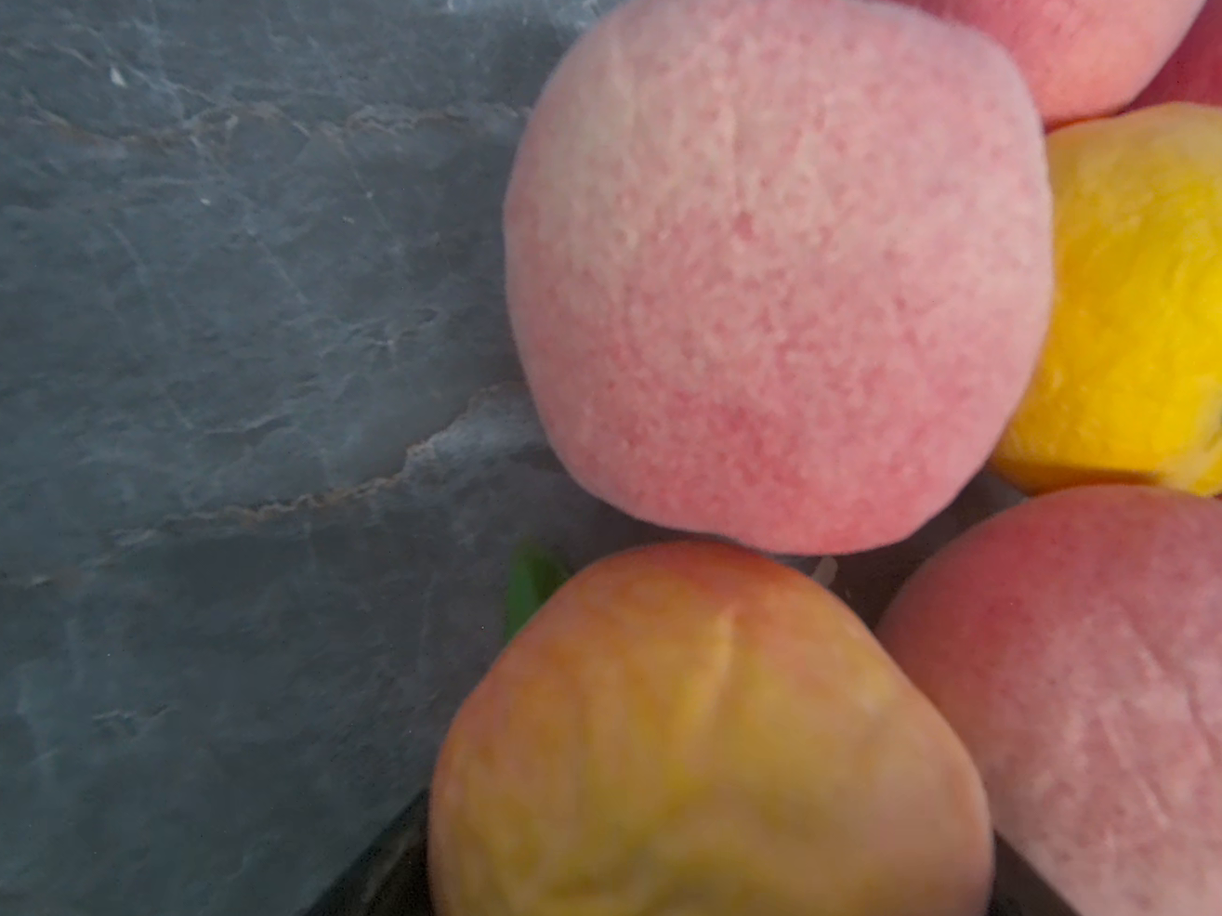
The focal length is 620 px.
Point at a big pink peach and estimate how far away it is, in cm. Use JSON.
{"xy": [775, 263], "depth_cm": 6.5}
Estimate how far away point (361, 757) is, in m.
0.105
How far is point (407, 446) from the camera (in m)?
0.113
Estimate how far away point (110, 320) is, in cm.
9.9
